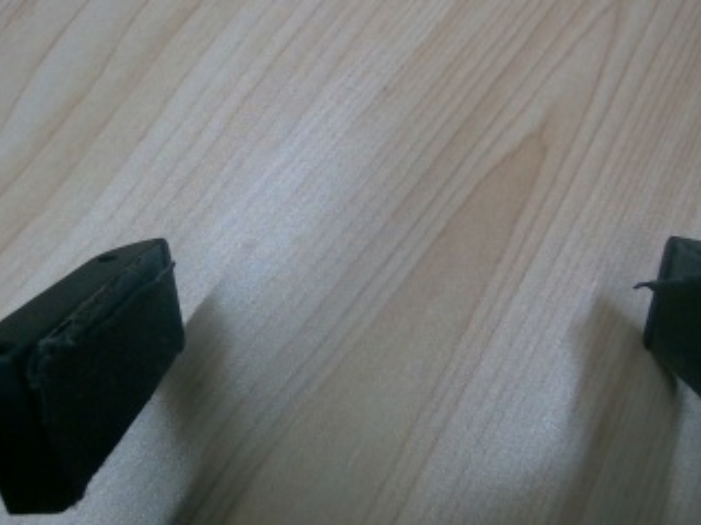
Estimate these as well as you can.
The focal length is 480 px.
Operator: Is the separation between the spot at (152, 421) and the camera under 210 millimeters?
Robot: Yes
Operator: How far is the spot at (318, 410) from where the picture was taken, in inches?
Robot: 3.5 inches
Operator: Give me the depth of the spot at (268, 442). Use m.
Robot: 0.088 meters
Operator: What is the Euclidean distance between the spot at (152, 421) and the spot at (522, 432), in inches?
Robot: 2.7 inches
